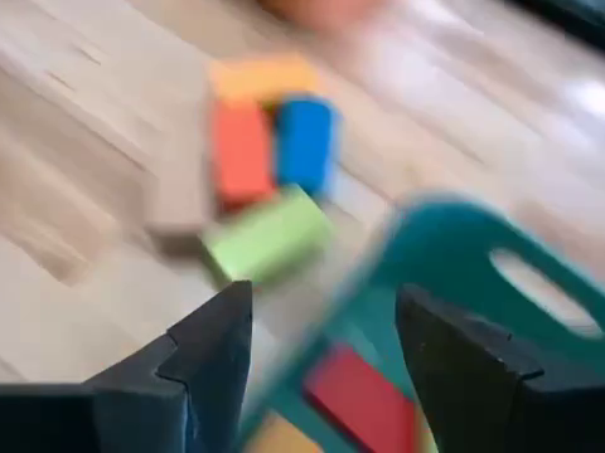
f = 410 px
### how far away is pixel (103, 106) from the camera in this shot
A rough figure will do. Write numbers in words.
ten inches

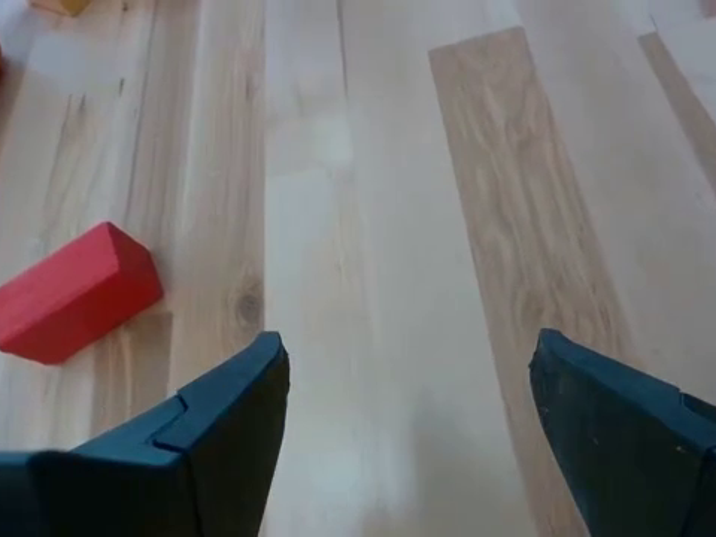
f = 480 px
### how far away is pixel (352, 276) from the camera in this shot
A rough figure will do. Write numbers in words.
eight inches

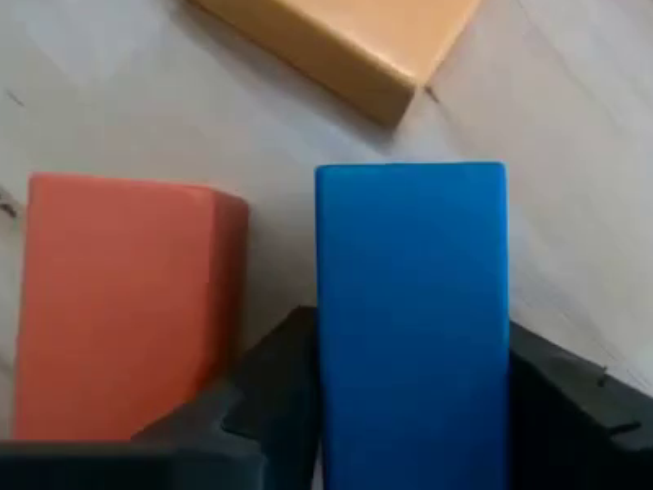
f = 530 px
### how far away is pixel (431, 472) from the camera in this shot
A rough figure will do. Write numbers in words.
three inches

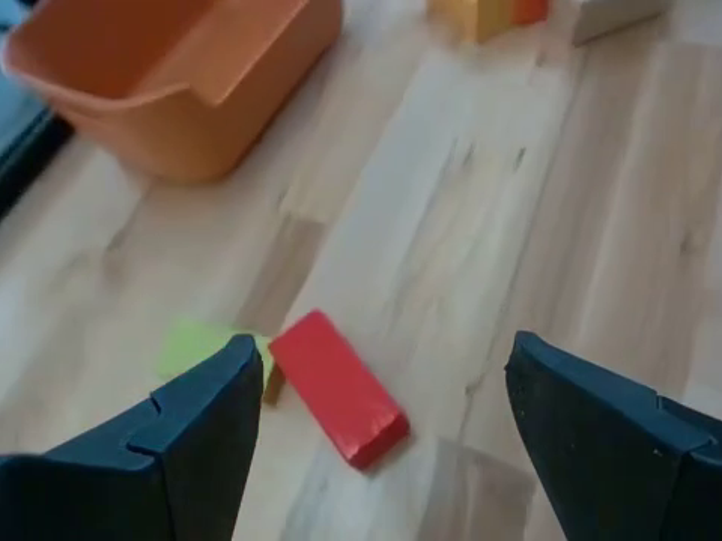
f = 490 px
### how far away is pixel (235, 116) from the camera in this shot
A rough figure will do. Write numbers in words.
eleven inches

